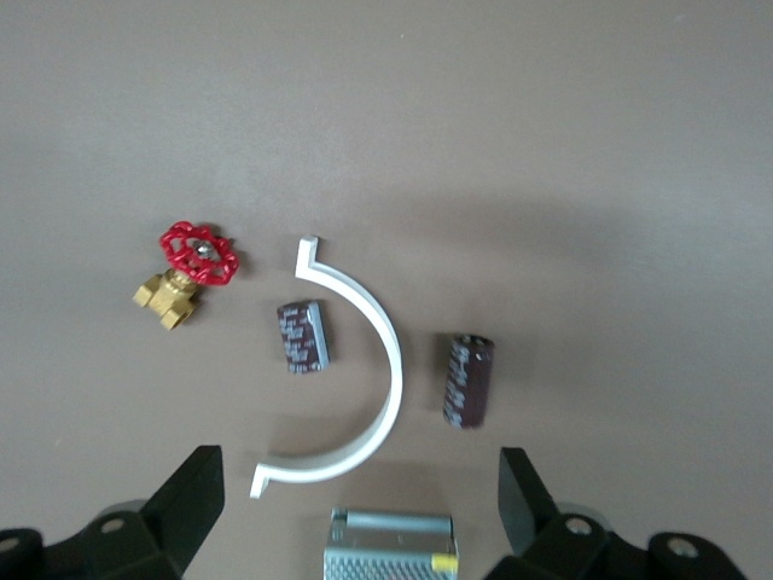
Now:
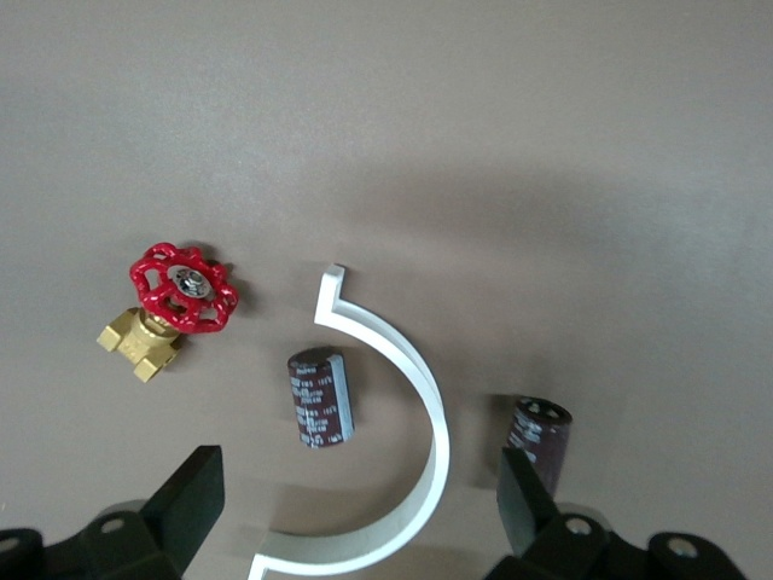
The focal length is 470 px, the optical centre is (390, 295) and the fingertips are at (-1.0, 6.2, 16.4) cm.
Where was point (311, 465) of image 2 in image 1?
[295, 389]
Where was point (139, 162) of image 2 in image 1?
[162, 164]
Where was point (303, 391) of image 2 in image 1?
[289, 329]
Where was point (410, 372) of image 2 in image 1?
[372, 318]
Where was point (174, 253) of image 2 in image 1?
[190, 228]
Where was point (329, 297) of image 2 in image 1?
[305, 257]
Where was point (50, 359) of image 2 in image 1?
[96, 316]
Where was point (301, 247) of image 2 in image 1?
[284, 223]
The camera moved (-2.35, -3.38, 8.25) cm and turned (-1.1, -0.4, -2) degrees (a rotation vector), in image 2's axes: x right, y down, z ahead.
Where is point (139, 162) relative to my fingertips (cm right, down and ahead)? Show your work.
In image 1: (162, 164)
Lens distortion: small
With the camera's turn undone = (162, 164) rotated by (1.1, 0.4, 2) degrees = (170, 147)
Shift in x = 170 - 139 = 31 px
Pixels from centre = 170 - 390 = -220 px
Depth = (focal length × move right - pixels from centre × move ahead) / shift = (470 × (-2.35) - (-220) × 8.25) / 31 = (-1104.5 - (-1815)) / 31 = 710.5 / 31 = 22.9 cm
Right of the camera = (x - centre x) × depth / focal length = (139 - 390) × 22.9 / 470 = -12.2 cm
Down from the camera = (y - centre y) × depth / focal length = (162 - 295) × 22.9 / 470 = -6.5 cm
From the fingertips = (right, down, depth) - fingertips = (-12.2, -6.5, 22.9) - (-1.0, 6.2, 16.4) = (-11.2, -12.7, 6.5) cm
Would closing now pinch that exact spot? no
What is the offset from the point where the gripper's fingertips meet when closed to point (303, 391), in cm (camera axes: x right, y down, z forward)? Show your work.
In image 1: (289, 329)
Lens distortion: small
With the camera's turn undone = (289, 329) rotated by (1.1, 0.4, 2) degrees = (292, 316)
Shift in y = 316 - 391 = -75 px
Pixels from centre = 316 - 295 = 21 px
Depth = (focal length × move down - pixels from centre × move ahead) / shift = (470 × (-3.38) - 21 × 8.25) / (-75) = (-1588.6 - 173.25) / (-75) = -1761.85 / (-75) = 23.5 cm
Right of the camera = (x - centre x) × depth / focal length = (303 - 390) × 23.5 / 470 = -4.3 cm
Down from the camera = (y - centre y) × depth / focal length = (391 - 295) × 23.5 / 470 = 4.8 cm
From the fingertips = (right, down, depth) - fingertips = (-4.3, 4.8, 23.5) - (-1.0, 6.2, 16.4) = (-3.3, -1.4, 7.1) cm
Would closing now pinch that exact spot? no
